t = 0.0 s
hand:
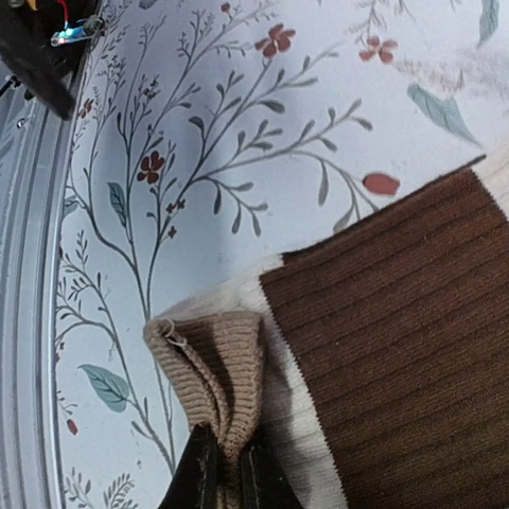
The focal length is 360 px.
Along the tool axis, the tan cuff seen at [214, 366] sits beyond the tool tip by 0.9 cm.
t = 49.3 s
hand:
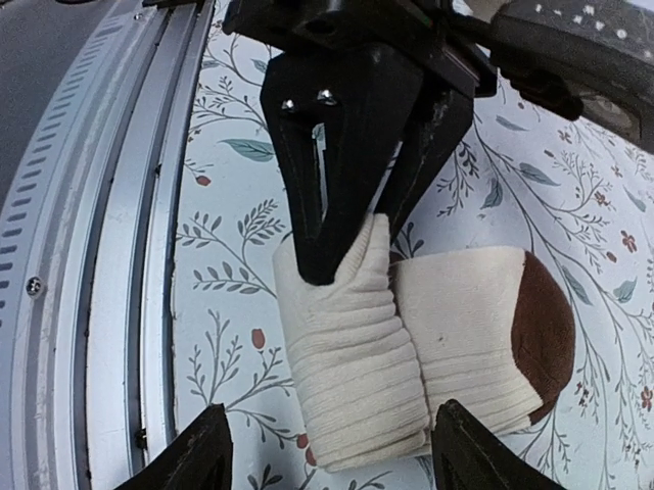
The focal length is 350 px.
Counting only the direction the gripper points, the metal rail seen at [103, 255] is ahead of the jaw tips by 6.9 cm.
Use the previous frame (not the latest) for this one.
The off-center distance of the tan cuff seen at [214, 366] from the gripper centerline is 0.4 cm to the left.
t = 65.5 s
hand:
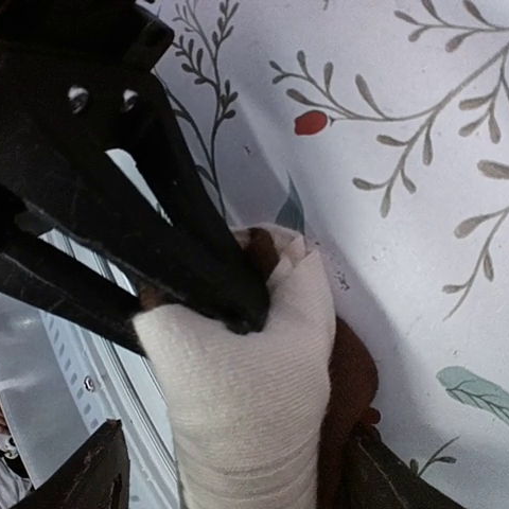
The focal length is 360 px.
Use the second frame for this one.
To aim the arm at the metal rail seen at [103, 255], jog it 11.2 cm to the left and 1.9 cm up.
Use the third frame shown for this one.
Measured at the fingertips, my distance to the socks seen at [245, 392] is 3.7 cm.
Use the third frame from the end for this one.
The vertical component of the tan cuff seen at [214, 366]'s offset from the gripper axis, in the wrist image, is 2.0 cm up.
